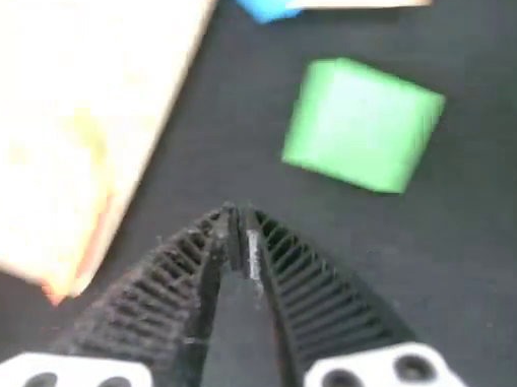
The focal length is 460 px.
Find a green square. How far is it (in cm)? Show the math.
Location: (363, 121)
Edges: (296, 104), (424, 146)
Apparent size = √((424 - 296)² + (146 - 104)²) = 135 px
True size ≈ 4.8 cm
Distance = focal length × true size / apparent size = 460 × 4.8 / 135 = 16.4 cm
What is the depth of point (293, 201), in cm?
16.7
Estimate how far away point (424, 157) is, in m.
0.163
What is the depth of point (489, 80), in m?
0.156
